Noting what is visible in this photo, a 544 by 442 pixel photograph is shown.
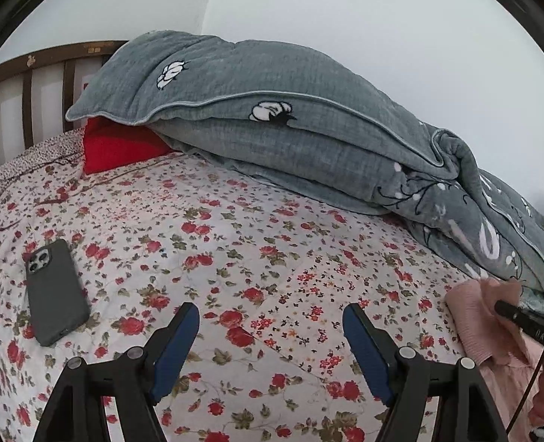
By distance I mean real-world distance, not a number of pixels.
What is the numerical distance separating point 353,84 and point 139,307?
0.489 meters

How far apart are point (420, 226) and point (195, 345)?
0.457 meters

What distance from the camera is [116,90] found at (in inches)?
13.77

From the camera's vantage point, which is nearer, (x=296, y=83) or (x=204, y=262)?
(x=204, y=262)

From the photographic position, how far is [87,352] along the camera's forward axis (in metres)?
0.124

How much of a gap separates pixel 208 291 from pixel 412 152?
0.421 meters

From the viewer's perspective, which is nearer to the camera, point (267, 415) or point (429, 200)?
point (267, 415)

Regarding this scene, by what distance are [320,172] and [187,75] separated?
0.331m

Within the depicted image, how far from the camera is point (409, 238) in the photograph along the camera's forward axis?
0.421 m

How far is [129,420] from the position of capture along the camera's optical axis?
0.034 m

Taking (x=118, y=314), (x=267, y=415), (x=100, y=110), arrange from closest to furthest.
(x=267, y=415), (x=118, y=314), (x=100, y=110)

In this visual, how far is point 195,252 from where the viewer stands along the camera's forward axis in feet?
0.867

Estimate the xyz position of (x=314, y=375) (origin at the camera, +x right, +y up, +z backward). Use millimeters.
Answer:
(36, -127, -159)

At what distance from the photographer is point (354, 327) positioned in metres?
0.092

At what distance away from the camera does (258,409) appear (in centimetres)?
12.6

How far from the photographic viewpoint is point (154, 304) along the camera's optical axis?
0.188 meters

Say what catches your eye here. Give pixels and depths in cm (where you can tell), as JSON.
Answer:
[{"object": "folded grey quilt", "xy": [293, 135], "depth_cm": 38.3}, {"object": "garment", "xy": [474, 323]}, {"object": "wooden slatted headboard", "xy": [27, 83]}, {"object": "dark phone", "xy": [55, 293]}, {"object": "red cushion", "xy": [117, 146], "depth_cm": 43.8}]

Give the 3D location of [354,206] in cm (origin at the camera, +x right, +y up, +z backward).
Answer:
(16.4, 3.0, -44.0)
